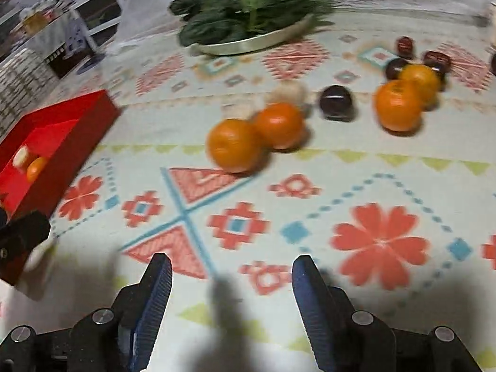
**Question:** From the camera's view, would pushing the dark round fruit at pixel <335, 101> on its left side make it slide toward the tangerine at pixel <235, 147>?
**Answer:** No.

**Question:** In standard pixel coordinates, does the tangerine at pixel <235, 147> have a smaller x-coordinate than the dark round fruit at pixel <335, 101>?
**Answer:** Yes.

